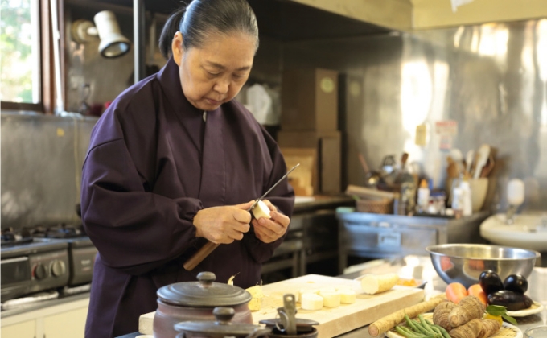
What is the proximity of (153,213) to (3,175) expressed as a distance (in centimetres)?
177

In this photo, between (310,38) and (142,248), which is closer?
(142,248)

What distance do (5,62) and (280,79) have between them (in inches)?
84.9

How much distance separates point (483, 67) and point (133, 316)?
10.7 feet

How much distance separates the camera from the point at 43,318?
265cm

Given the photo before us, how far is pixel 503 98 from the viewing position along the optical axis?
13.7 feet

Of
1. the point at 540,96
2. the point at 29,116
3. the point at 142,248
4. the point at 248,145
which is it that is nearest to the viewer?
the point at 142,248

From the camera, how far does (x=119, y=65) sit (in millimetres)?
3646

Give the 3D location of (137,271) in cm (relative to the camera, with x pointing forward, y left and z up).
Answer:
(167, 35, -27)

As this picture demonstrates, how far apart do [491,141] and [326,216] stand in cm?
119

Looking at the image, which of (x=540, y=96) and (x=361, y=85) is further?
(x=361, y=85)

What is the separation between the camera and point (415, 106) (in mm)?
4535

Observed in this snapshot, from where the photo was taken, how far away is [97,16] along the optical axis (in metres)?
3.46

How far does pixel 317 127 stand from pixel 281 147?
1.05ft

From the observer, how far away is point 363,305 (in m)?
1.66

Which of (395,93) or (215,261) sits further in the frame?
(395,93)

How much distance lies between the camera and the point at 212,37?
5.59 feet

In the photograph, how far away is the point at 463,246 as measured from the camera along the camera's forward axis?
2148 mm

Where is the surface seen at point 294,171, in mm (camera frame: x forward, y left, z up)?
(4508, -149, -20)

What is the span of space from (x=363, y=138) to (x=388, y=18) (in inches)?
35.3

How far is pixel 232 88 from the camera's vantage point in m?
1.80

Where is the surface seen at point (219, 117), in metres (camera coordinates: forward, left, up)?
(1.94, 0.16, 0.16)

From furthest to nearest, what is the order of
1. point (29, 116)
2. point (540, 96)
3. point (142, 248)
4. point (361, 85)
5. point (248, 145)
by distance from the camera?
1. point (361, 85)
2. point (540, 96)
3. point (29, 116)
4. point (248, 145)
5. point (142, 248)
